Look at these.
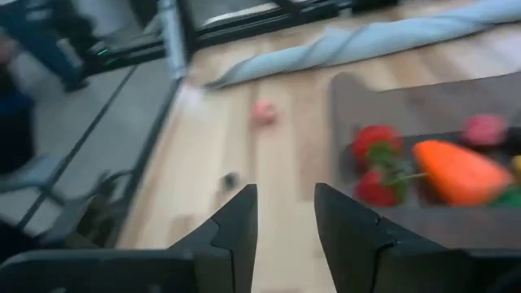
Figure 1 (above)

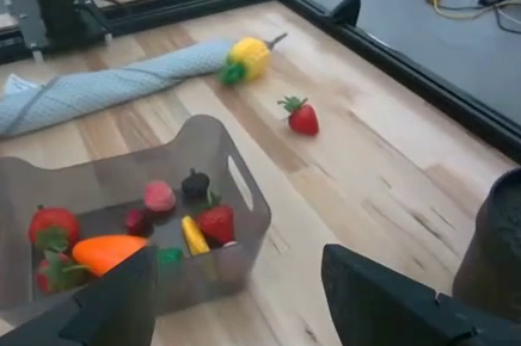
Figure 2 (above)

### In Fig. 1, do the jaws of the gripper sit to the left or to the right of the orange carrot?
Left.

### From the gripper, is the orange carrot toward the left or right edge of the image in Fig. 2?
Left.

